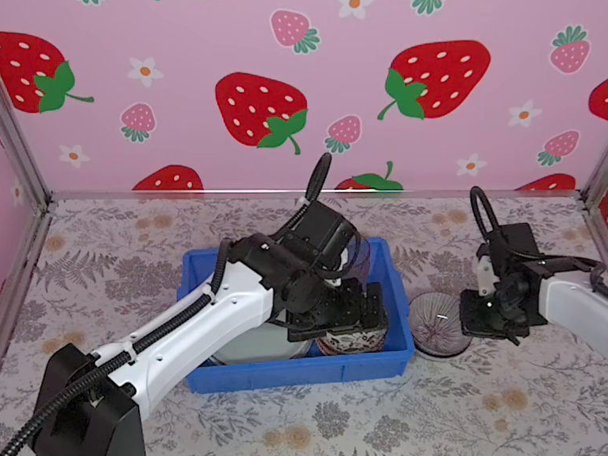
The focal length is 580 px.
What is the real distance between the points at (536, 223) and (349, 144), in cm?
42.0
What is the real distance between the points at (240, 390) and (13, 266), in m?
0.570
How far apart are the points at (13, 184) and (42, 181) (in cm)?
6.6
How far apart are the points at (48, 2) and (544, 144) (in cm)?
96.7
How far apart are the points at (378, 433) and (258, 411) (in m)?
0.193
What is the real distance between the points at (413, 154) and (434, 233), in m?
0.168
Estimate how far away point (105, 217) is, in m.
1.211
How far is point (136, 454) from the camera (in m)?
0.501
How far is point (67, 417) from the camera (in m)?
0.504
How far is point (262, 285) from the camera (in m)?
0.576
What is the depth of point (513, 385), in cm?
96.7
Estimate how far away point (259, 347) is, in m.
0.954
